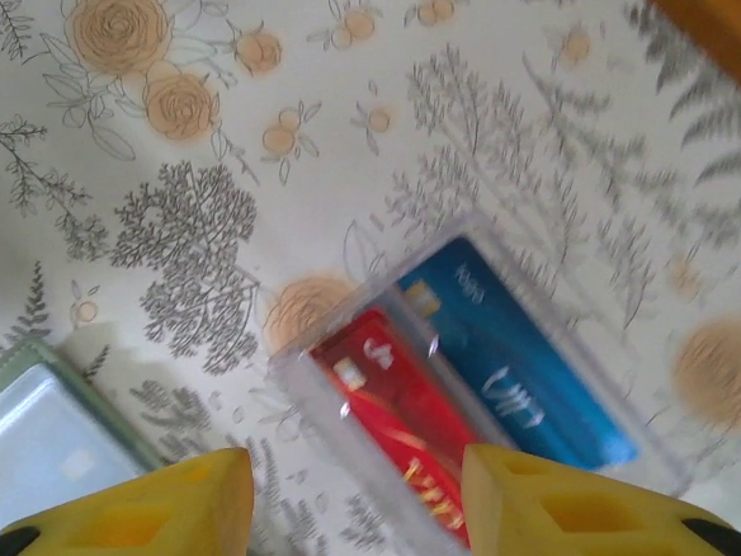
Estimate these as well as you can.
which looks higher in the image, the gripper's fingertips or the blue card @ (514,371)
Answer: the blue card @ (514,371)
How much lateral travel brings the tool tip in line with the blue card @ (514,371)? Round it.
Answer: 0.05 m to the right
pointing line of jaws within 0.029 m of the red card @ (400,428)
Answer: no
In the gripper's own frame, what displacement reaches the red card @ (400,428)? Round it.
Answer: 0.02 m to the right, 0.04 m down and 0.06 m forward
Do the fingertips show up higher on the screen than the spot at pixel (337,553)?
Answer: yes
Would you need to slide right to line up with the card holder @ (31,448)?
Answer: no
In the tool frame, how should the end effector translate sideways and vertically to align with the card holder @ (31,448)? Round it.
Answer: 0.12 m to the left and 0.06 m down
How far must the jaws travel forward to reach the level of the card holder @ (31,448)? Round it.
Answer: 0.07 m
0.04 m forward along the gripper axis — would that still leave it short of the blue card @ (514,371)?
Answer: yes
